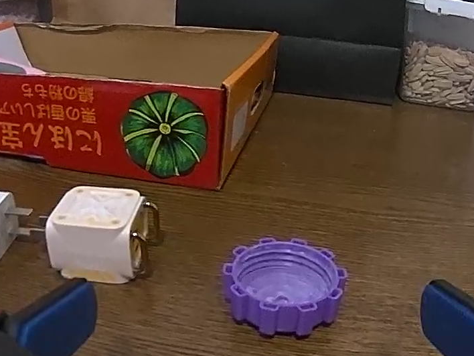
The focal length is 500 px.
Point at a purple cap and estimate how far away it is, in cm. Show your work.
Position in the image: (282, 285)
Opposite edges: (223, 285), (344, 290)
Apparent size = √((344 − 223)² + (290 − 285)²) = 121 px
True size ≈ 5.2 cm
Depth = focal length × true size ÷ apparent size = 500 × 5.2 ÷ 121 = 21.5 cm
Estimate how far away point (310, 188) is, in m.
0.340
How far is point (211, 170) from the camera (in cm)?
31.9
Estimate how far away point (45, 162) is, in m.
0.341
